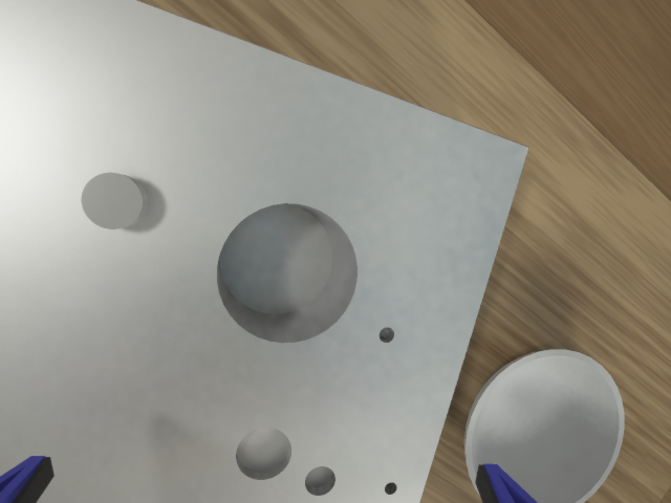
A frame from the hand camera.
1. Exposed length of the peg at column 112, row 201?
0.9 centimetres
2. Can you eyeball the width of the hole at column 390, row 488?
0.5 centimetres
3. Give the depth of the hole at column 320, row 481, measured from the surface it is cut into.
0.5 centimetres
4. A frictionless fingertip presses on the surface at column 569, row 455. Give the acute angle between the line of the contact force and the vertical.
41°
